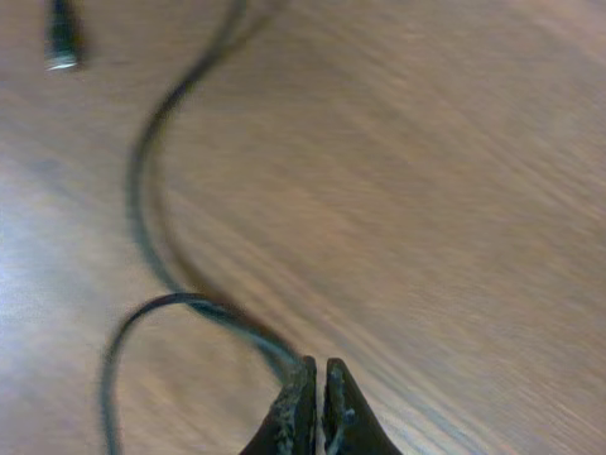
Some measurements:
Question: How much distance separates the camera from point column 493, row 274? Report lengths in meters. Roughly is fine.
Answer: Roughly 0.25 m.

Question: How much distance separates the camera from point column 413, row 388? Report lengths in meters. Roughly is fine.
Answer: Roughly 0.24 m.

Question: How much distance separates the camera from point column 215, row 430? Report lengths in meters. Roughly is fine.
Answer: Roughly 0.24 m.

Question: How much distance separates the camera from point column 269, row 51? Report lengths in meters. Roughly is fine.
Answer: Roughly 0.27 m.

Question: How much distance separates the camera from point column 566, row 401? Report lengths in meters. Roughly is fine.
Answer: Roughly 0.24 m.

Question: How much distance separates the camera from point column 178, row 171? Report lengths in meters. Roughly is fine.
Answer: Roughly 0.26 m.

